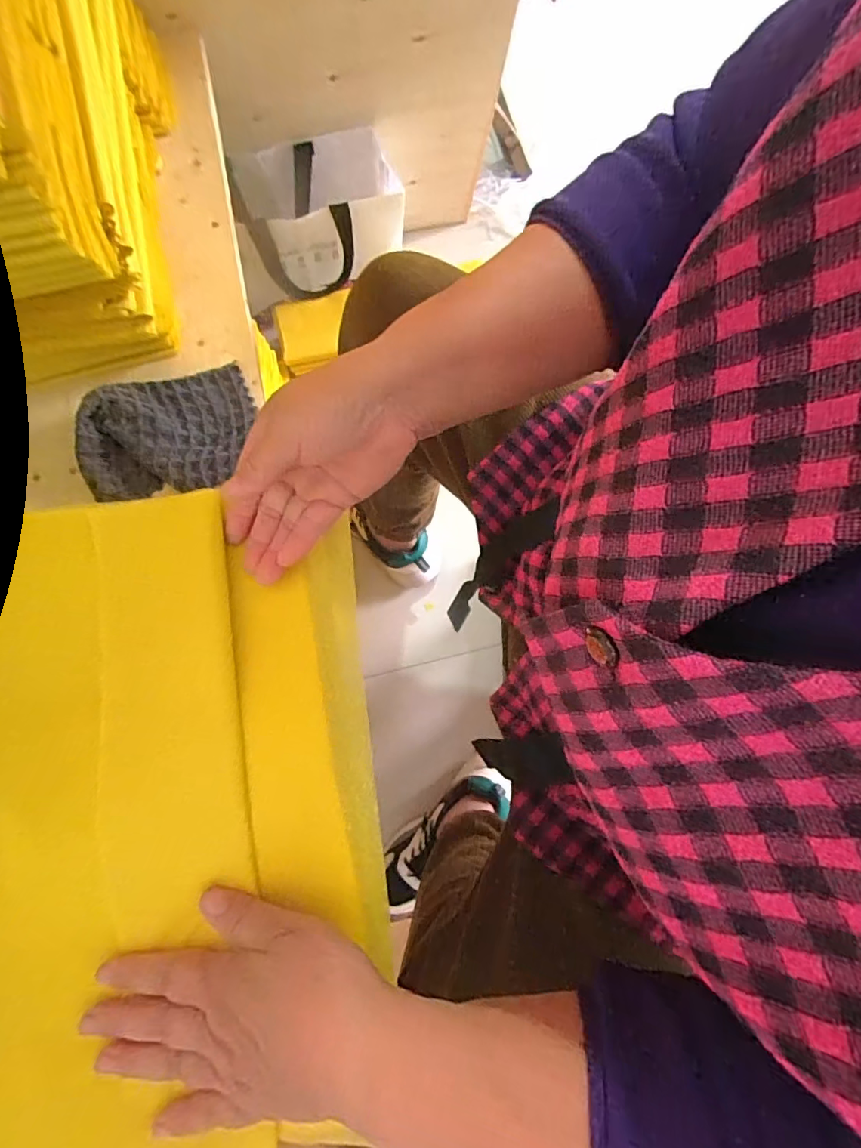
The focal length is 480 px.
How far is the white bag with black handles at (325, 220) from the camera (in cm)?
79.6
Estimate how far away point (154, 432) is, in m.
0.387
